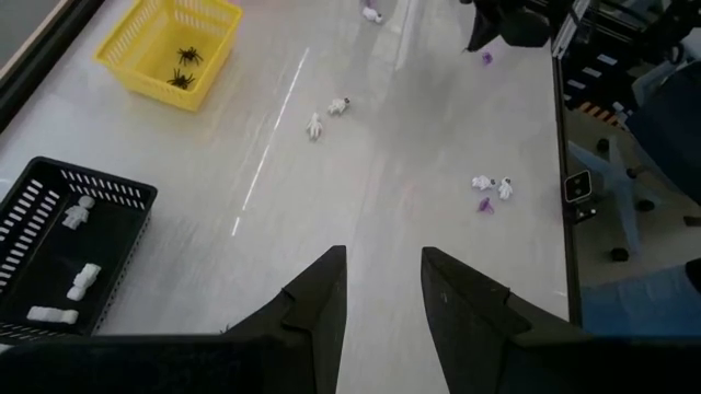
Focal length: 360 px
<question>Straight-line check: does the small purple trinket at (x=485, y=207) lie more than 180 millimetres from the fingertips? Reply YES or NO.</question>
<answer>YES</answer>
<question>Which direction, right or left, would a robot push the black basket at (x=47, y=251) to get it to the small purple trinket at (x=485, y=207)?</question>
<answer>right</answer>
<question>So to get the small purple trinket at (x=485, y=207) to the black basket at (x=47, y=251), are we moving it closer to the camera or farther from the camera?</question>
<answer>closer</answer>
